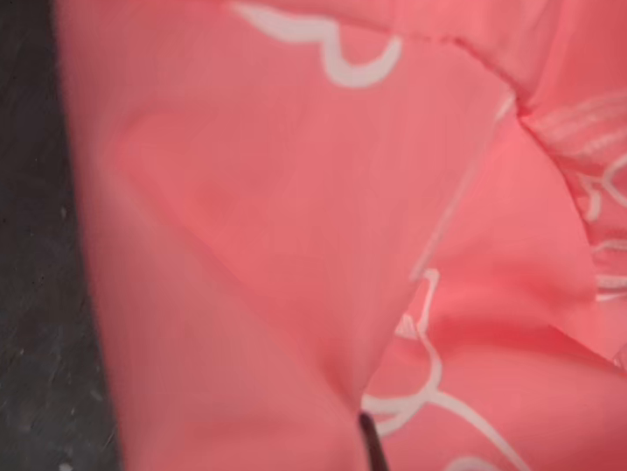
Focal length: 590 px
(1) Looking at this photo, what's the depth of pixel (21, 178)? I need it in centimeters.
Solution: 31.1 cm.
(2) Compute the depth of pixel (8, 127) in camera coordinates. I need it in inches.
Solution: 12.3 in.
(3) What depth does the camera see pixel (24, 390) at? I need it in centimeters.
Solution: 30.2 cm.
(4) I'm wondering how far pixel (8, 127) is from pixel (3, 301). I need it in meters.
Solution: 0.084 m.
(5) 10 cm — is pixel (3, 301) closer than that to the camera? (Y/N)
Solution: N.
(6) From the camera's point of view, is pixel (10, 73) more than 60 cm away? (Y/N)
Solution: N.
